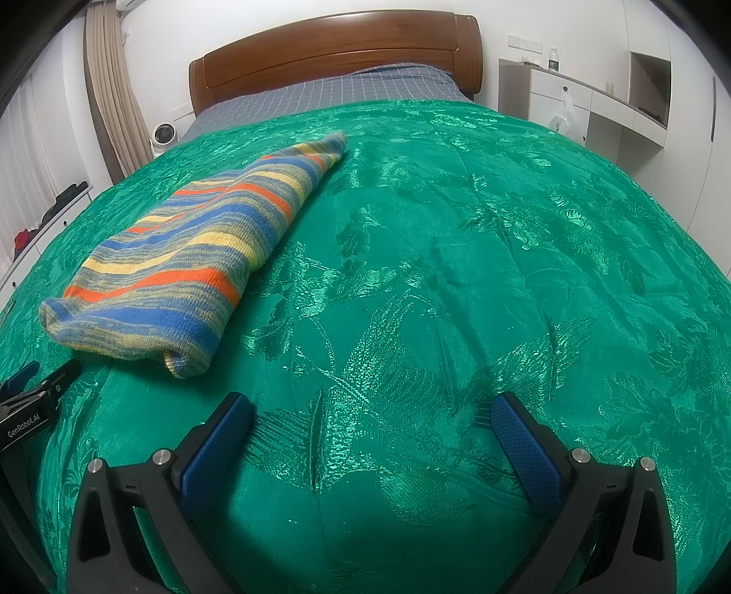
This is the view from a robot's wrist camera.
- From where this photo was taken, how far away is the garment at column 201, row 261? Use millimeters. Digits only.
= 110
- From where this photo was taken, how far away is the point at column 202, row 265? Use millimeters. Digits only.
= 109
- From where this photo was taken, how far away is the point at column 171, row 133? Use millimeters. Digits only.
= 1319
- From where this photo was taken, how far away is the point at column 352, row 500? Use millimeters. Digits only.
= 68
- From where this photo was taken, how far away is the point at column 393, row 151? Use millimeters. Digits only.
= 265
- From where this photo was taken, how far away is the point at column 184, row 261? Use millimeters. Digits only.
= 111
